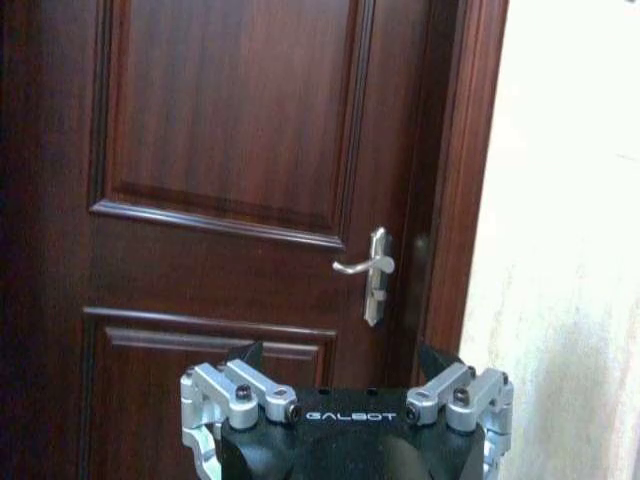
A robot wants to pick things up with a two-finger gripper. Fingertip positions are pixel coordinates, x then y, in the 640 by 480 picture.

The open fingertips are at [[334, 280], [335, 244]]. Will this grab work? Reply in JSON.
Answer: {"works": false, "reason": "off_balance"}

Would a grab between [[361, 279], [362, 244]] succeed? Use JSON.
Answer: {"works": true}

